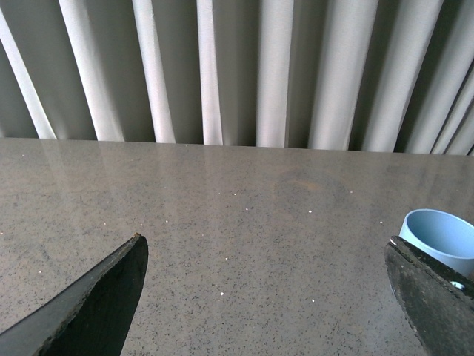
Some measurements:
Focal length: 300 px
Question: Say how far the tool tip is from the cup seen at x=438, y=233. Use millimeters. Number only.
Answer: 335

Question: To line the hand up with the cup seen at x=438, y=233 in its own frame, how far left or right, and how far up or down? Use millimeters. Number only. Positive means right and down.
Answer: (229, 155)

